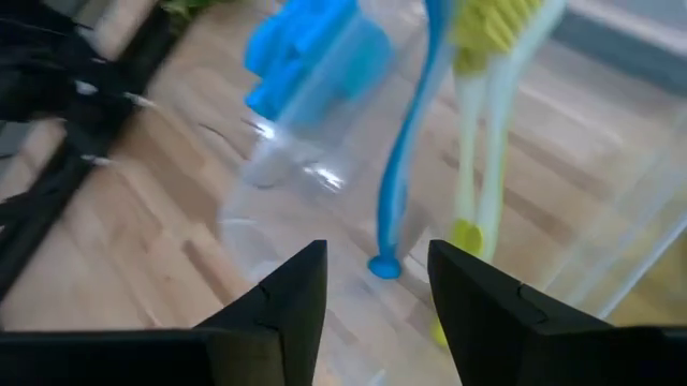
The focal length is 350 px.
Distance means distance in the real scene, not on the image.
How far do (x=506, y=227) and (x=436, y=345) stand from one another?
11.7 cm

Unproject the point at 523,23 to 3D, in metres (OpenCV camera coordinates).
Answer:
(0.090, -0.088, 0.179)

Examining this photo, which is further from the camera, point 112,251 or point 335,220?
point 112,251

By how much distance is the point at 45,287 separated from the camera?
509 millimetres

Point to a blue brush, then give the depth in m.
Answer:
[413,118], 0.233 m

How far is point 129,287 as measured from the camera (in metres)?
0.445

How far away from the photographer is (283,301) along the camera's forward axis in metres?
0.067

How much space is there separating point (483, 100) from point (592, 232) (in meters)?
0.136

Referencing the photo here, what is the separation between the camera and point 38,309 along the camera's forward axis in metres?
0.507

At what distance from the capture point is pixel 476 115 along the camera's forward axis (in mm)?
248

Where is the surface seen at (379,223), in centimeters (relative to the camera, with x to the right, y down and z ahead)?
(2.3, 2.4, 27.4)

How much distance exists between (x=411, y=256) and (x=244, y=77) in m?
0.300

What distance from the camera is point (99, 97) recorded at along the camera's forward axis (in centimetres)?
46.9

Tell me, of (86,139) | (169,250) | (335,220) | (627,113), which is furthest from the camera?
(86,139)

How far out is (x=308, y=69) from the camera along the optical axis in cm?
29.7

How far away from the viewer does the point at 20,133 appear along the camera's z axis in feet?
1.959

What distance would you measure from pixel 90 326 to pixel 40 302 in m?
0.122

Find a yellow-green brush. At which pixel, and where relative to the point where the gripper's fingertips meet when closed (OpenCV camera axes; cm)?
(468,107), offset (7.3, -7.9, 13.6)
